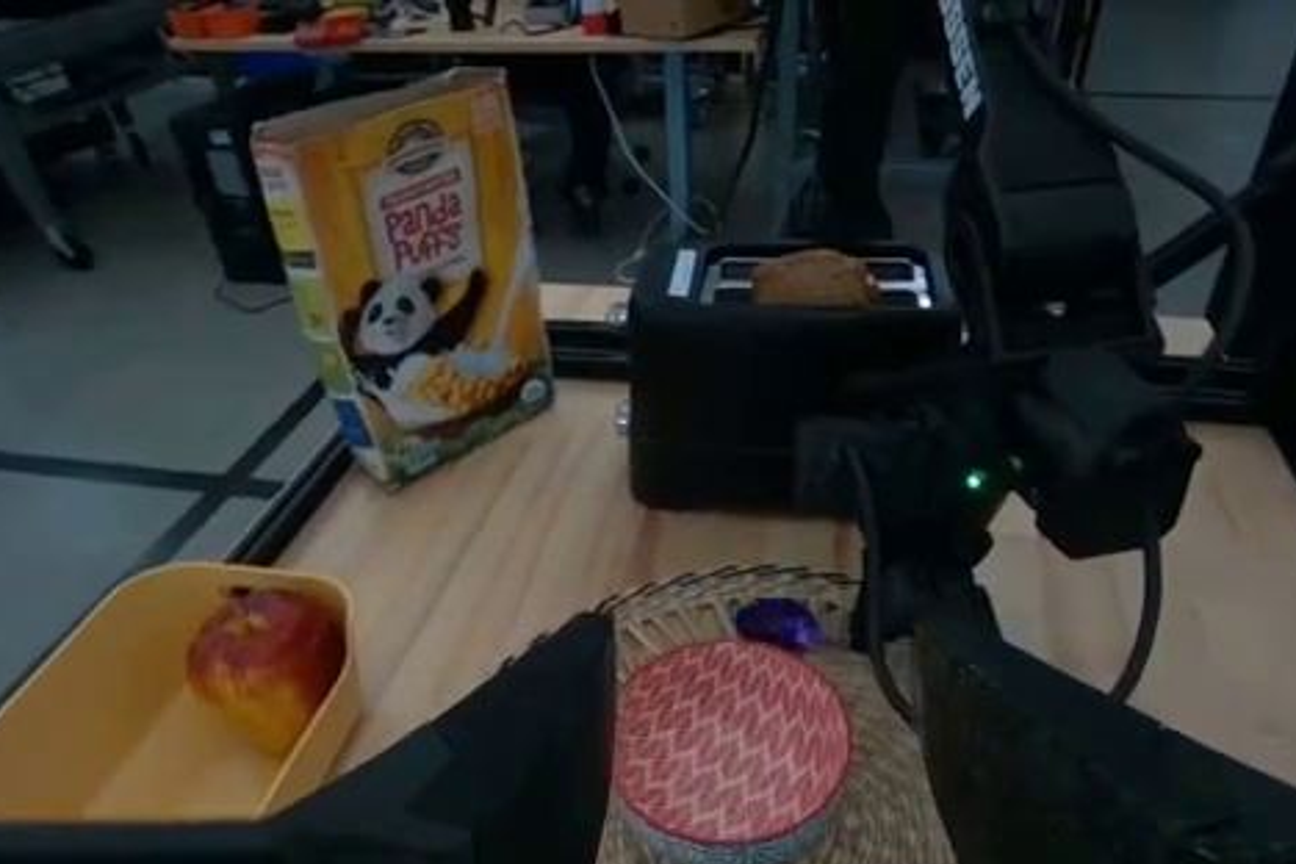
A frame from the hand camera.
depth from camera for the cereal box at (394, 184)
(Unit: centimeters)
58.6 cm
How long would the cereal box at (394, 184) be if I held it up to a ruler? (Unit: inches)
10.4 in
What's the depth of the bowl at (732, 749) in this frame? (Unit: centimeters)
41.9 cm
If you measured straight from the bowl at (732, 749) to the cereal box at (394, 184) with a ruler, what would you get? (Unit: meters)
0.424 m
